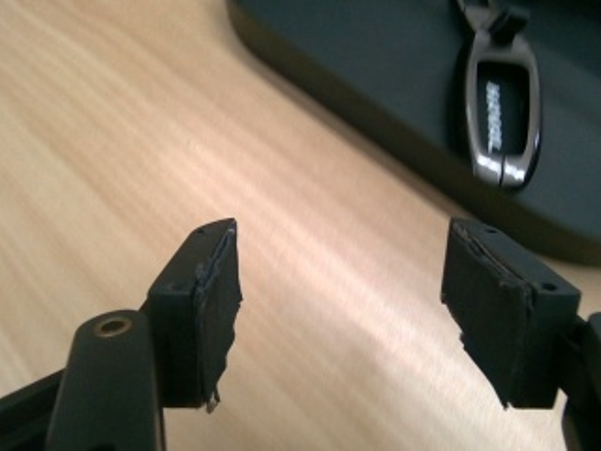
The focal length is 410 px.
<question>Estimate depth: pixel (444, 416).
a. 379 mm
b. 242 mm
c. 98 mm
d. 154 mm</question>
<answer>d.</answer>
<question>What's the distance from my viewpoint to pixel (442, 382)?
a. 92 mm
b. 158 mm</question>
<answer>b.</answer>
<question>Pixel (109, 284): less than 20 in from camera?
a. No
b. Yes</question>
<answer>b.</answer>
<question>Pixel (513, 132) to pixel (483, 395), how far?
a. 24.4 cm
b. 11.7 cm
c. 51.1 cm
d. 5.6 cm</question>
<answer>b.</answer>
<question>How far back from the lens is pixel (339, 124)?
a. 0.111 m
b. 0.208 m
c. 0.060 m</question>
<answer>b.</answer>
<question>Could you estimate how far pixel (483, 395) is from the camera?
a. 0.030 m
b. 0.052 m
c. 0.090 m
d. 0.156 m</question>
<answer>d.</answer>
